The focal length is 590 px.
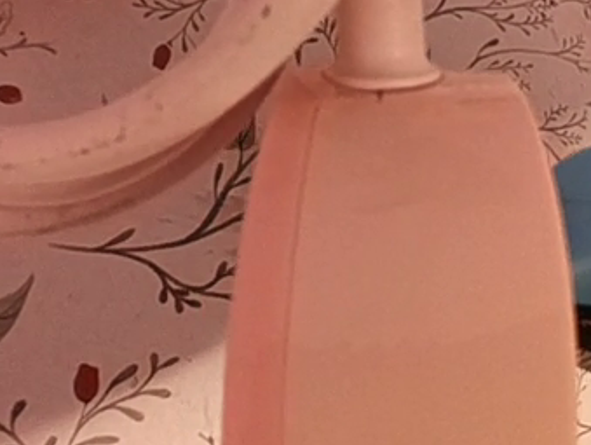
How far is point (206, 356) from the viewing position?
18.0cm

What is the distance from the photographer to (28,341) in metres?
0.156

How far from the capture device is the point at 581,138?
270 millimetres

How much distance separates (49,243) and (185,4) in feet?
0.282

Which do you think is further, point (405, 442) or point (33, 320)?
point (33, 320)

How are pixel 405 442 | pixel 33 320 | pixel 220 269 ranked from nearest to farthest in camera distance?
1. pixel 405 442
2. pixel 33 320
3. pixel 220 269

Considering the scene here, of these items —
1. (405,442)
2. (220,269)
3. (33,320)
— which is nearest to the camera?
(405,442)

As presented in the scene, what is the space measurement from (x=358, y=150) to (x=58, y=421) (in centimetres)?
14.5

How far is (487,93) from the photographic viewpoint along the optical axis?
5.8cm

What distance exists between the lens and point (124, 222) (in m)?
0.171

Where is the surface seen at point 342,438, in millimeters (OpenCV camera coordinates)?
(3, 16, 41)

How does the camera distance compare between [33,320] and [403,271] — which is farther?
[33,320]

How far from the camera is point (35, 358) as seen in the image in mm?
157

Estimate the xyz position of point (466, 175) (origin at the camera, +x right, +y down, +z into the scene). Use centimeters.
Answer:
(1.5, -0.4, 5.0)

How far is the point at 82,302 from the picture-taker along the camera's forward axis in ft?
0.538

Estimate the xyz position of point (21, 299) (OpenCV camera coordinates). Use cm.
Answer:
(-7.7, 2.3, 15.6)

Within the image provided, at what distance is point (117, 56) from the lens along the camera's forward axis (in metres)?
0.171

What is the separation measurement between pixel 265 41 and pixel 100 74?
13.0 centimetres

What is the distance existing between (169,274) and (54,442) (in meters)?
0.062

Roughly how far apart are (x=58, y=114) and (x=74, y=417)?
87 mm

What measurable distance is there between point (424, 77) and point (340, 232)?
2.3cm

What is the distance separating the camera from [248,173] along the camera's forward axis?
190 mm
